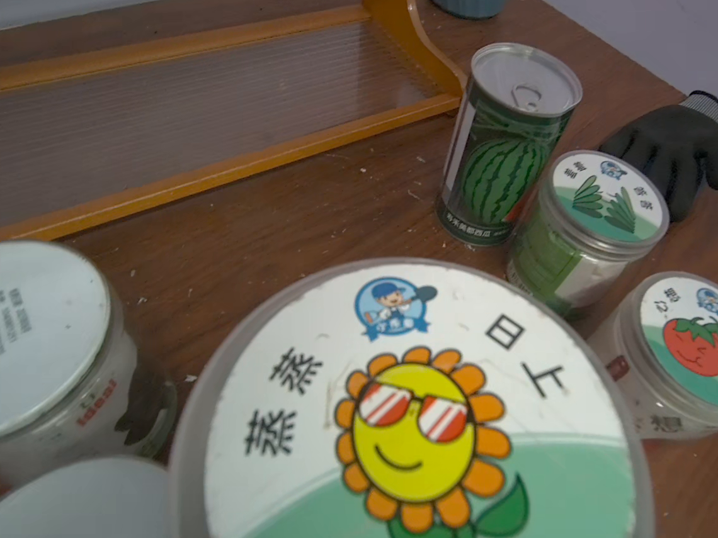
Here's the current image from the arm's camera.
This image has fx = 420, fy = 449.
the tall watermelon-print tin_width:
2.7 inches
closer to viewer the tall watermelon-print tin vs the tomato-lid jar at (x=706, y=347):
the tomato-lid jar
distance camera to the leaf-lid jar at (x=601, y=197):
10.9 inches
3D dist the tomato-lid jar at (x=706, y=347) to the short white-lidded jar at (x=62, y=537):
11.3 inches
